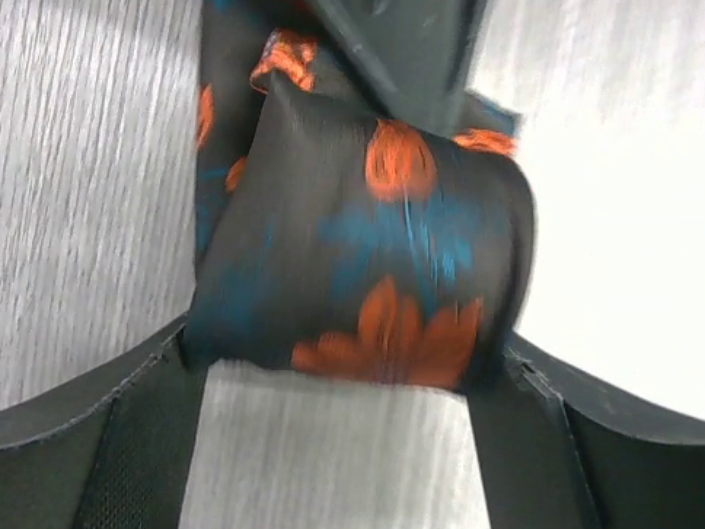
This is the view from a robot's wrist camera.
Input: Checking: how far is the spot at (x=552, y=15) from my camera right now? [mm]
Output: 173 millimetres
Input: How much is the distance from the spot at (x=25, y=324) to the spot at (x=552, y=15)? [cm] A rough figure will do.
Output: 18 centimetres
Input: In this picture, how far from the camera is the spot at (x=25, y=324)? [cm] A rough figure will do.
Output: 15 centimetres
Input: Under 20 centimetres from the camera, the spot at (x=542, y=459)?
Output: yes
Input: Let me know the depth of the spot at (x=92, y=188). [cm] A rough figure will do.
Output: 15 centimetres
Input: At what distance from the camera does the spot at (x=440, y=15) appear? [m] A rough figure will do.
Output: 0.12 metres
